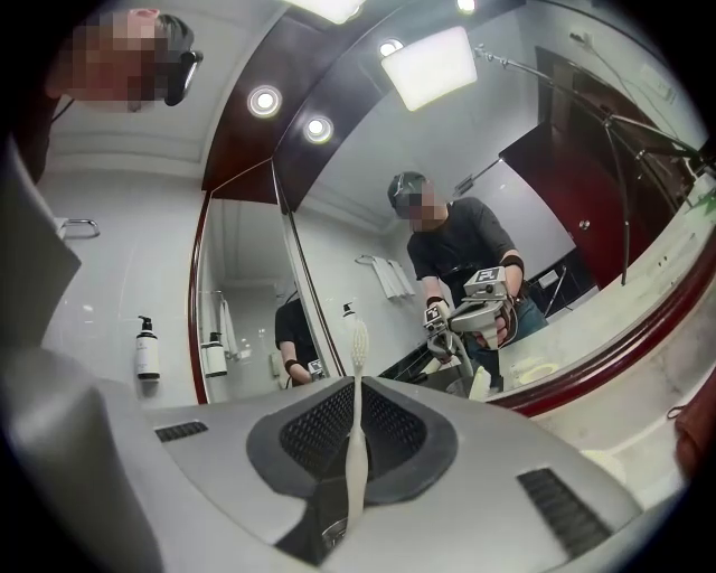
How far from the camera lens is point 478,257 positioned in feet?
2.03

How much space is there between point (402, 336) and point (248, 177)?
1.31m

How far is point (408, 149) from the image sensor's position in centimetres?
104.9

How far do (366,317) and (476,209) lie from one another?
77.2 cm

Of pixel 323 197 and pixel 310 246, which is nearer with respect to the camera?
pixel 310 246

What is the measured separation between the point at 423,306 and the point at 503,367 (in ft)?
4.07

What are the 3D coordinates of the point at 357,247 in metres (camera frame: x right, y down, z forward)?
(-0.016, -0.345, 1.344)

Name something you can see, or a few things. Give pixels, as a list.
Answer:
- white toothbrush (356, 392)

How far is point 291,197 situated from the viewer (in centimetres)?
91.4

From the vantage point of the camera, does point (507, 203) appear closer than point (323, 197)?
No

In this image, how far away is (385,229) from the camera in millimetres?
1867

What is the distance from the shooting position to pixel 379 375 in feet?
2.66

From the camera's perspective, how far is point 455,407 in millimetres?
61

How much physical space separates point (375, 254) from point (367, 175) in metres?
0.67

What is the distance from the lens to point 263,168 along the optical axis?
667mm

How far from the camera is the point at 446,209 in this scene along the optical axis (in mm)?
644

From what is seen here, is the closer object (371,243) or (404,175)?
(404,175)

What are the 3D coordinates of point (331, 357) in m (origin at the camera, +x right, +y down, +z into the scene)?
(-0.118, 0.286, 0.684)
